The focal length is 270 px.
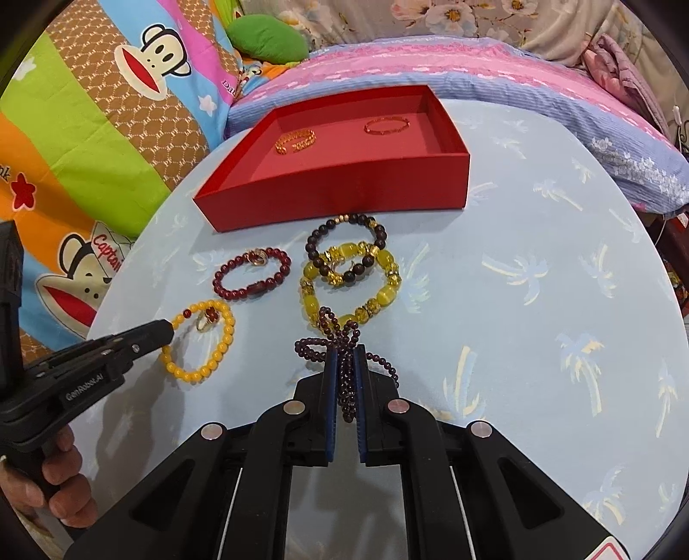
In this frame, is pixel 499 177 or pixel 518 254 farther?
pixel 499 177

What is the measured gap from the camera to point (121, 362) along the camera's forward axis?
0.115m

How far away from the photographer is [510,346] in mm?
132

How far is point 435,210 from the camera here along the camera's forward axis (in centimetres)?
20.2

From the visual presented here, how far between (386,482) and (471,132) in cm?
36.1

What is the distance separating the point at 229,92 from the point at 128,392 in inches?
26.65

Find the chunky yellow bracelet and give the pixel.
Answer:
(349, 284)

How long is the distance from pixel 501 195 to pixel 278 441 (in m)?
0.240

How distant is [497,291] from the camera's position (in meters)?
0.152

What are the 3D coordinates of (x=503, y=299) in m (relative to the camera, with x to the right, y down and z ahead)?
(0.100, 0.006, 0.148)

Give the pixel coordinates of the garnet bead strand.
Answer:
(340, 349)

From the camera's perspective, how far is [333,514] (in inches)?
4.08

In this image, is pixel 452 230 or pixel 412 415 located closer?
pixel 412 415

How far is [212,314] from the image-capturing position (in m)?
0.189

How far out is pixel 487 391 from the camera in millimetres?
122

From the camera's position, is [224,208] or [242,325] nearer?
[242,325]

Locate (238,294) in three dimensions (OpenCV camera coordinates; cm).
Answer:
(-8.2, 0.3, 19.5)

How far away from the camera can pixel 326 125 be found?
353 mm

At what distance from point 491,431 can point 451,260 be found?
0.130 meters
